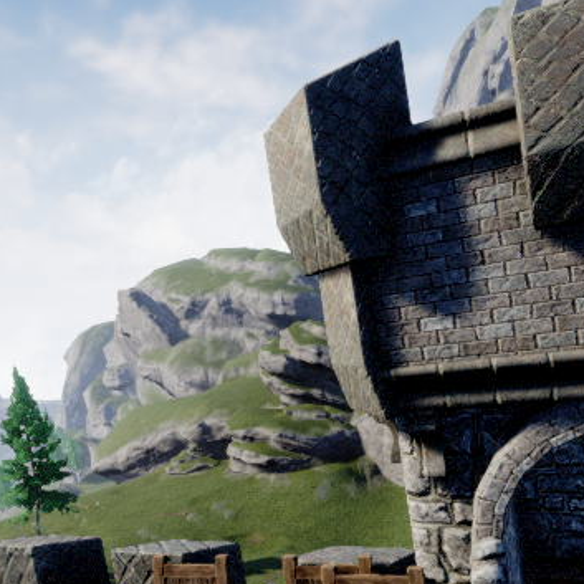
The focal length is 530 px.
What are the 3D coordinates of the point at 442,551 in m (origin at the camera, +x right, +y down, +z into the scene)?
(1.82, 3.13, 6.03)

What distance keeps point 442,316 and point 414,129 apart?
1953mm

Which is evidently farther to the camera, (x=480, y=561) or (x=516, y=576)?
(x=516, y=576)

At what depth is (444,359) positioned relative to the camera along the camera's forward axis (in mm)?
5494

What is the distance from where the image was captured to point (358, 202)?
557 centimetres

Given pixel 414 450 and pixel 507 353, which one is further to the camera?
pixel 414 450

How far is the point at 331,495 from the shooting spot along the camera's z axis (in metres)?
50.7

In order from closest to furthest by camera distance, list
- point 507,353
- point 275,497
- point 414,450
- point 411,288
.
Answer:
point 507,353
point 411,288
point 414,450
point 275,497

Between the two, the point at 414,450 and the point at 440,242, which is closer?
the point at 440,242

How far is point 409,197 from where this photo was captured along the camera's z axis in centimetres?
561

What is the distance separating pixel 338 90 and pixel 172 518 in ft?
165

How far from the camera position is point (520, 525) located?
9.21 m

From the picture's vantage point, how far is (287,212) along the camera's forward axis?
20.7 ft

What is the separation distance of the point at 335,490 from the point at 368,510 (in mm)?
4166

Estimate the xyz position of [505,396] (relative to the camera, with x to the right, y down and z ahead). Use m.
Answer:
(2.22, 1.09, 5.30)

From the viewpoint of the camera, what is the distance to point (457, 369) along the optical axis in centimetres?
538

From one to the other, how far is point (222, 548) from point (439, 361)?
4.87m

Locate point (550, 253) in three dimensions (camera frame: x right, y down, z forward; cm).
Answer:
(250, -35, 506)

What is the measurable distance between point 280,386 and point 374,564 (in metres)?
58.4

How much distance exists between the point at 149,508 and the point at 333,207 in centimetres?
5369

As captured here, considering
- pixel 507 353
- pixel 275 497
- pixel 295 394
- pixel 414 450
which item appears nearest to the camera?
pixel 507 353

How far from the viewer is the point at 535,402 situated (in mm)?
5225

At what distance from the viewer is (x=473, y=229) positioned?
5346mm
